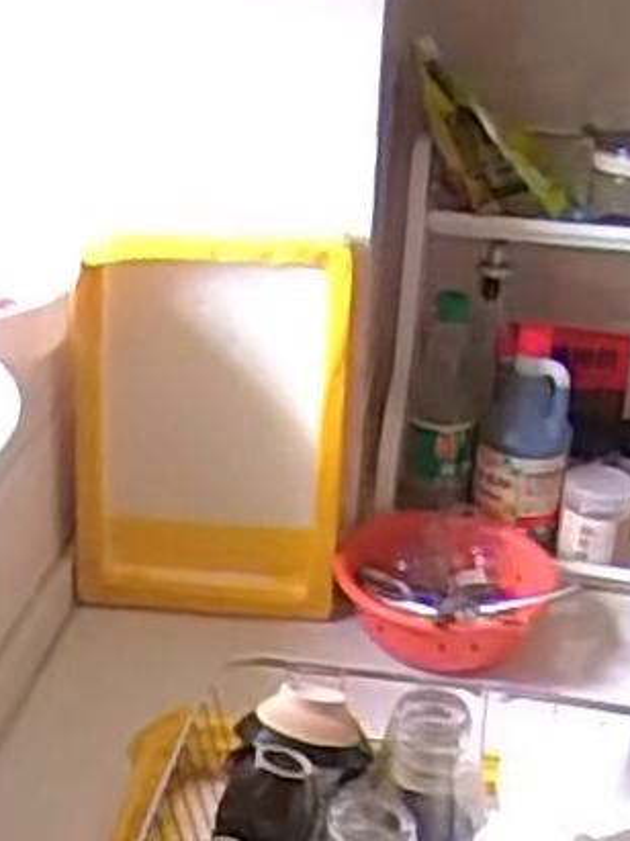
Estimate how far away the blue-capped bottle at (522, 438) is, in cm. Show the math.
Opposite edges: (547, 357), (513, 523)
Real size ≈ 15.7 cm
Size in pixels = sqrt((547 - 513)^2 + (523 - 357)^2) = 169 px
Focal length ≈ 1340 px
Depth = focal length * real size / size in pixels = 1340 * 15.7 / 169 = 124.5 cm
